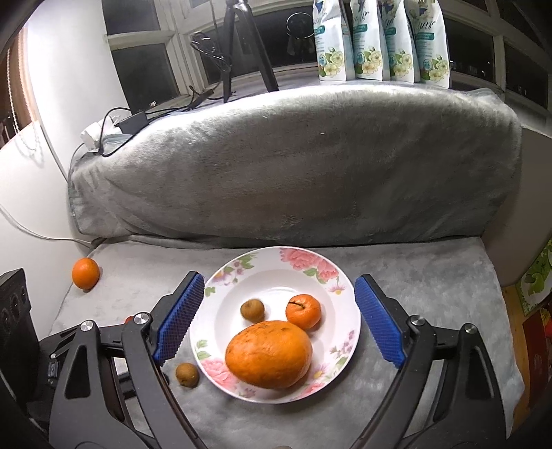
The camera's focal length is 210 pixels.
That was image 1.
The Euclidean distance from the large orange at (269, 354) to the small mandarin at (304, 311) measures 2.6 inches.
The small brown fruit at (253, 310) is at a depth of 8.4 inches.
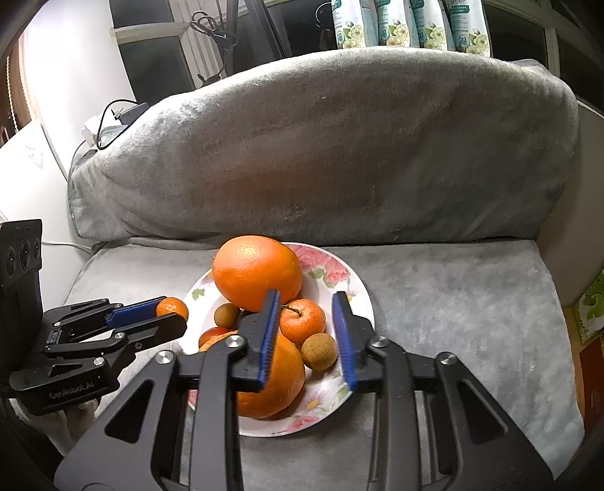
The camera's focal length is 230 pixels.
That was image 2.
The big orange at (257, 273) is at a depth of 6.6 inches.
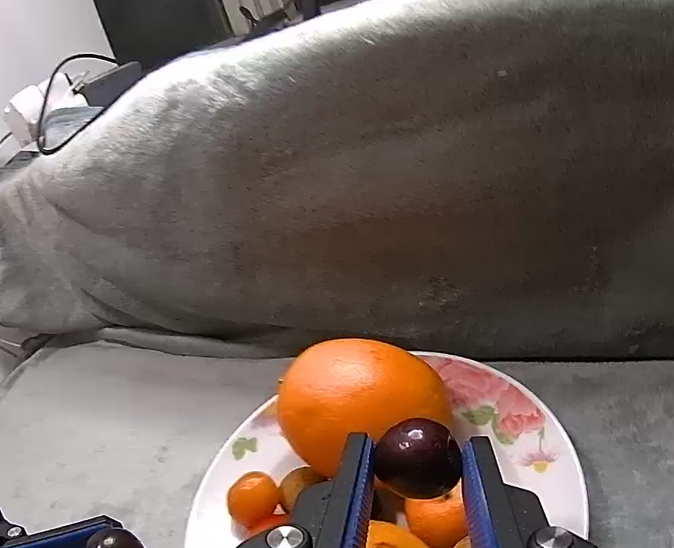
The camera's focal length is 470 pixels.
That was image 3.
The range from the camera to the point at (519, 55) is 6.2 inches.
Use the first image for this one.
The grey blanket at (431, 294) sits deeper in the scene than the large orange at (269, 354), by 2.2 inches.
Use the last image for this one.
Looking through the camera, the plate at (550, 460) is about 6.4 inches away.
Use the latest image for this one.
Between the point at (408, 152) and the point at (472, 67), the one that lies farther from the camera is the point at (408, 152).
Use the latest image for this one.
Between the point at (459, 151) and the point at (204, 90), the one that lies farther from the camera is the point at (204, 90).
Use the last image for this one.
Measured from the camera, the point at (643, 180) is 6.4 inches away.
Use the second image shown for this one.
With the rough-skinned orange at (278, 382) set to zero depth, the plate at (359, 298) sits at 2.4 inches.
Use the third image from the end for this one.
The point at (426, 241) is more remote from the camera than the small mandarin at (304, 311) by 2.0 inches.
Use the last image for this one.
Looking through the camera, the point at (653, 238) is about 6.8 inches away.
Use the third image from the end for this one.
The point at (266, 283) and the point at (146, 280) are 8.6 inches apart.
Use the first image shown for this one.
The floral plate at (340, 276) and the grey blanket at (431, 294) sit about 4.7 inches from each other.
